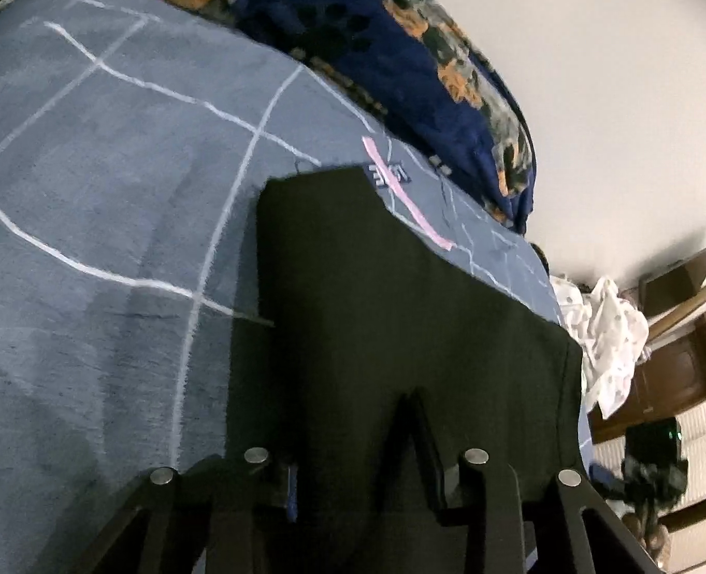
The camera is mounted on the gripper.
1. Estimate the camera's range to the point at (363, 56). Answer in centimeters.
26.4 centimeters
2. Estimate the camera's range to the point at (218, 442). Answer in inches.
3.7 inches
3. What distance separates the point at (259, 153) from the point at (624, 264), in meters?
1.539 meters
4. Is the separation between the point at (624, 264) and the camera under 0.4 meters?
no
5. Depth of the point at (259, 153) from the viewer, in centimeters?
17.1 centimeters
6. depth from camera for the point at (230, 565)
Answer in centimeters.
4.0 centimeters
